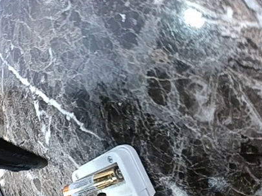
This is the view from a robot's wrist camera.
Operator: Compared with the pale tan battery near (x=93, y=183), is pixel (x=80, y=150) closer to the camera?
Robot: no
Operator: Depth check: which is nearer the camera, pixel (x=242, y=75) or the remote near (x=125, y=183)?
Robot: pixel (x=242, y=75)
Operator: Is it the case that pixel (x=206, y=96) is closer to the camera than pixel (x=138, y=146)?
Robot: yes
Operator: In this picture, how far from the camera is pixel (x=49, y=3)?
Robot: 0.178 meters
